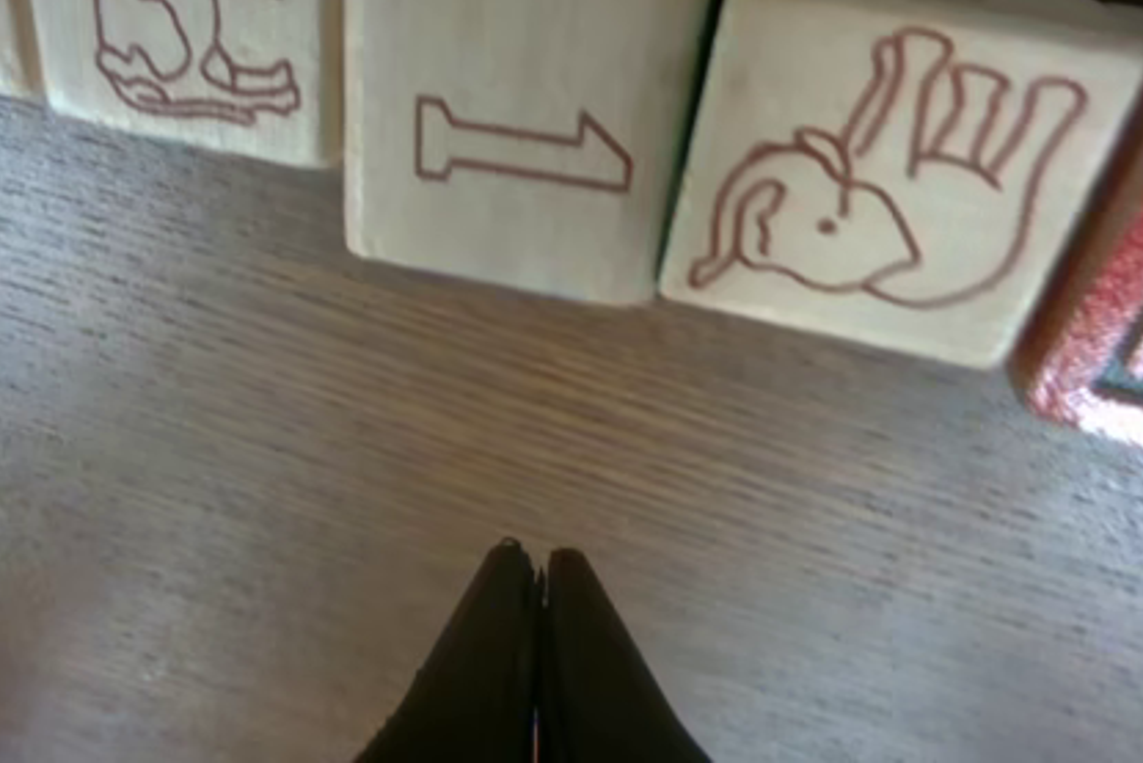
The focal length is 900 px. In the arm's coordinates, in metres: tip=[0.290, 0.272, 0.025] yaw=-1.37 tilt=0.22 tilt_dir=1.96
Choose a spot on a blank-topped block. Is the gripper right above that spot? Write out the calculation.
Blank-topped block: at (921, 84)
Going straight down, the gripper lands at: (586, 405)
Error right in the picture ≈ 0.029 m
Error up in the picture ≈ 0.056 m
Picture right, in the arm's axes = (cos(yaw), sin(yaw)) = (cos(-1.37), sin(-1.37)) = (0.199, -0.980)
Picture up, in the arm's axes = (-sin(yaw), cos(yaw)) = (0.980, 0.199)
Move = error right · picture right + error up · picture up = 0.029 · (0.199, -0.980) + 0.056 · (0.980, 0.199) = (0.061, -0.017) m
Goal = tip + move = (0.290, 0.272) + (0.061, -0.017) = (0.351, 0.255) m
Length of the move = √(0.061² + (-0.017)²) = 0.063 m
Lined up (within 0.02 m)? 0.063 ≥ 0.02, so no
